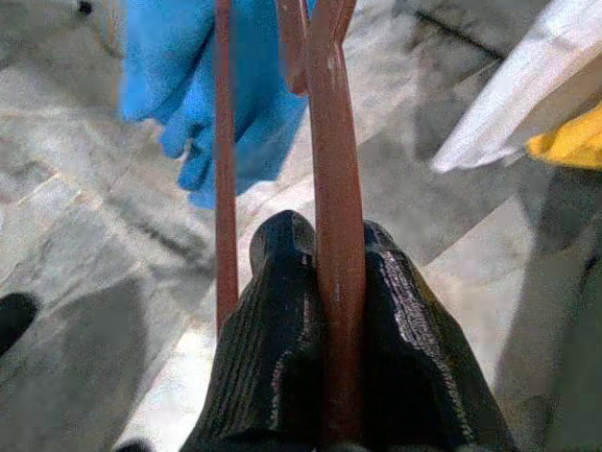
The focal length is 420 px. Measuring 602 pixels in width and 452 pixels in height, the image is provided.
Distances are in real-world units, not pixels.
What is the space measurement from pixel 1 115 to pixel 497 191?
3.402 feet

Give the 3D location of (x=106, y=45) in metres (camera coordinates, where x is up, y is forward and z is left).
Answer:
(0.386, 0.900, 0.415)

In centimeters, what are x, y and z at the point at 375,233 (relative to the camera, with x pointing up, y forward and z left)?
(-0.1, 7.8, -1.3)

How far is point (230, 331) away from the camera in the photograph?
0.062 meters

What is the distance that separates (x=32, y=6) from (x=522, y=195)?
114.7 cm

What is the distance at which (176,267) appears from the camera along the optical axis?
0.759 m

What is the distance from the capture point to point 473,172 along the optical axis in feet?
3.194

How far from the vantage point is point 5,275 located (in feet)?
2.298

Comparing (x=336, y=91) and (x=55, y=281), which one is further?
(x=55, y=281)

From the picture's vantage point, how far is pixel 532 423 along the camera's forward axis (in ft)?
2.679

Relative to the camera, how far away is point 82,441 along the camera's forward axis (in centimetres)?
64.6

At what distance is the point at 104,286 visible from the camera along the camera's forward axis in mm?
723

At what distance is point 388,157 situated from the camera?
943 mm

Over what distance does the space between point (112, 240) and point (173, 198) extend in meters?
0.132

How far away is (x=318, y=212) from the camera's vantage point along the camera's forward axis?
0.234 feet

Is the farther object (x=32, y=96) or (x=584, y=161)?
(x=32, y=96)

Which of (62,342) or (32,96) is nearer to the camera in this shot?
(62,342)

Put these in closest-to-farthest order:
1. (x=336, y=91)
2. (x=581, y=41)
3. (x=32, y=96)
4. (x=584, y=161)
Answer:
(x=336, y=91)
(x=581, y=41)
(x=584, y=161)
(x=32, y=96)

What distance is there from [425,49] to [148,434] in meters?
1.045

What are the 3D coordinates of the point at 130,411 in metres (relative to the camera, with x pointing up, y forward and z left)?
(-0.294, 0.671, 0.269)

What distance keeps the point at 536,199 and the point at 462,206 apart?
0.630 ft

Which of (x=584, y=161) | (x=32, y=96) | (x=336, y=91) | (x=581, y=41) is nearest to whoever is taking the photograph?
(x=336, y=91)

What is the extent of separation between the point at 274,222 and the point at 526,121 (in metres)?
0.766
